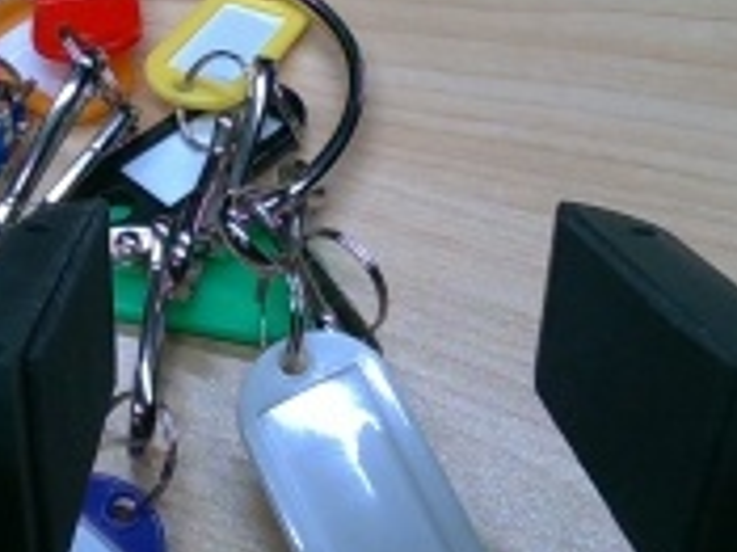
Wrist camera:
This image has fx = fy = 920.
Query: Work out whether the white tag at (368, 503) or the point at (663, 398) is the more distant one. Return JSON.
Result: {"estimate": "white tag at (368, 503)"}
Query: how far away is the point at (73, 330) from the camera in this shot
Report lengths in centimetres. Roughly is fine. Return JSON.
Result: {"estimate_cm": 8}
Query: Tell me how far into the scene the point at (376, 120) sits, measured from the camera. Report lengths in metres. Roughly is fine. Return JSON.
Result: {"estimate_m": 0.17}
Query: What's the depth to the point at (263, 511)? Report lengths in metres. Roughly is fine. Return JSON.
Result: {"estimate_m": 0.13}
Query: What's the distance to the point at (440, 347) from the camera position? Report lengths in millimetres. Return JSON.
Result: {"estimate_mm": 144}
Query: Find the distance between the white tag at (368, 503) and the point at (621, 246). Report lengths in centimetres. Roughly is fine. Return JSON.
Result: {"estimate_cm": 5}
